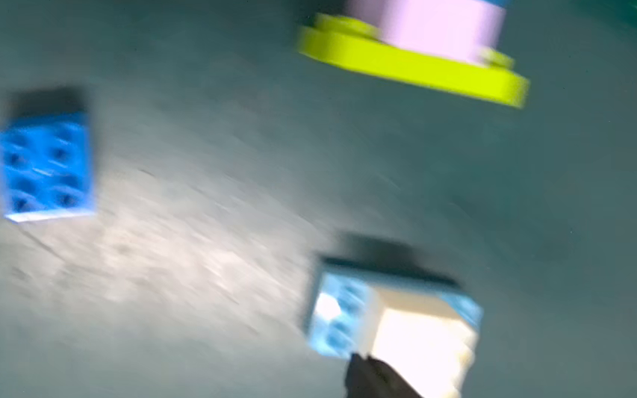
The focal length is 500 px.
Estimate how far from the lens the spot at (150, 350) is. It's about 21.5 cm away.
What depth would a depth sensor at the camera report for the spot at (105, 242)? Maybe 19.3 cm.
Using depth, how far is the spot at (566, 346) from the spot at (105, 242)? approx 20.7 cm
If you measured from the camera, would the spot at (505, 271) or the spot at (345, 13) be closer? Should be the spot at (345, 13).
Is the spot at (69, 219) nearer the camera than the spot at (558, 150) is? Yep
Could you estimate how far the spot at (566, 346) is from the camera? Estimated at 27.9 cm.
